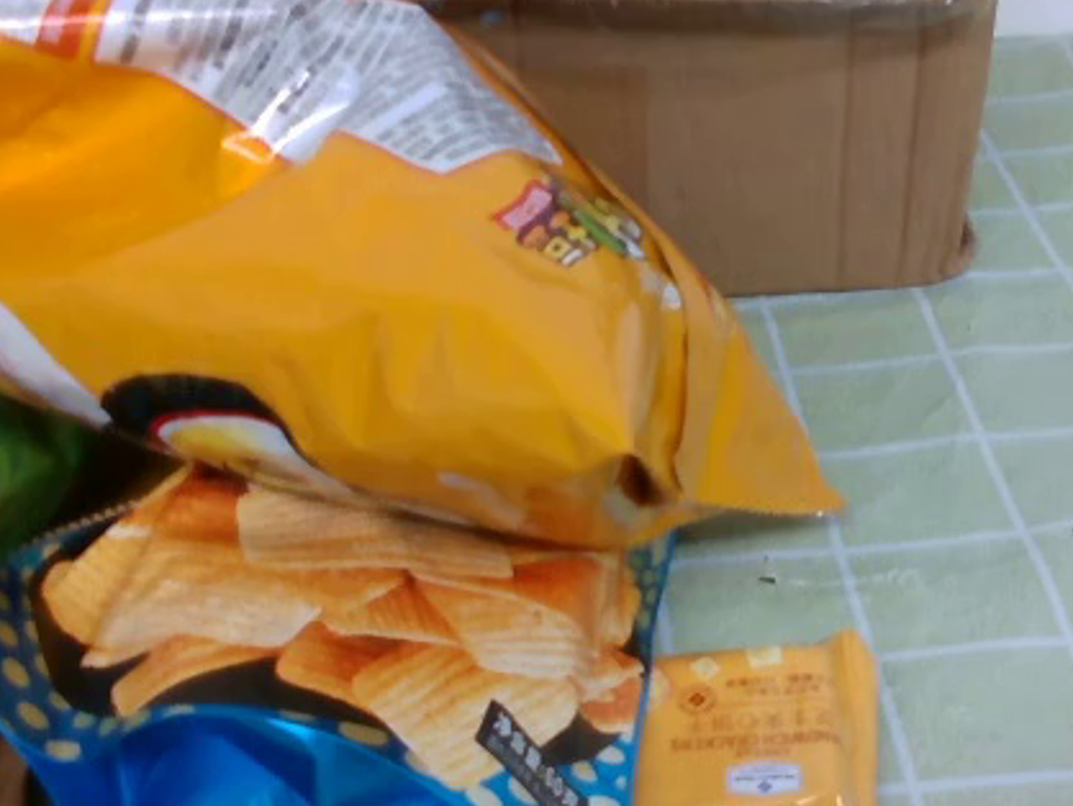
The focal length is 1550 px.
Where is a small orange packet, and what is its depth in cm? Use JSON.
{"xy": [763, 758], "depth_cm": 31.3}
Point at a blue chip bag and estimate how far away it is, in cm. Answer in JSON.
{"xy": [329, 732], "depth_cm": 25.9}
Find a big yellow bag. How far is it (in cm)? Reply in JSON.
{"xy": [304, 242], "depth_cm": 26.7}
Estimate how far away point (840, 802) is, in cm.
30.5
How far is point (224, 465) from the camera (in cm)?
30.3
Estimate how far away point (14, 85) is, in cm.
30.1
